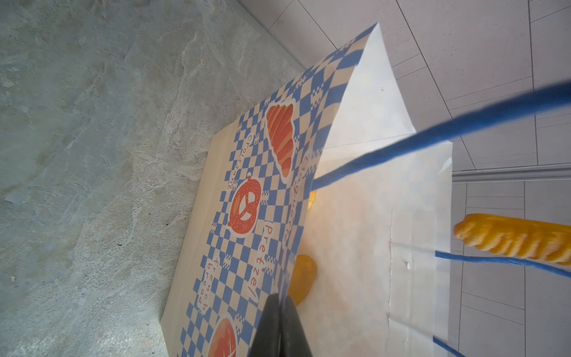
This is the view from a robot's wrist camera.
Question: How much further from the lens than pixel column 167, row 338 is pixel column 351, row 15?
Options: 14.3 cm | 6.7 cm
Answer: 14.3 cm

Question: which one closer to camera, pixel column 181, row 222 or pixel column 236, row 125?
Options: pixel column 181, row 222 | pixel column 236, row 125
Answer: pixel column 236, row 125

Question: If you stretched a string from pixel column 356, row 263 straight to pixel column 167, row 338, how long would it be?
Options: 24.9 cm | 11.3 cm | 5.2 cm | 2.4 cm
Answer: 24.9 cm

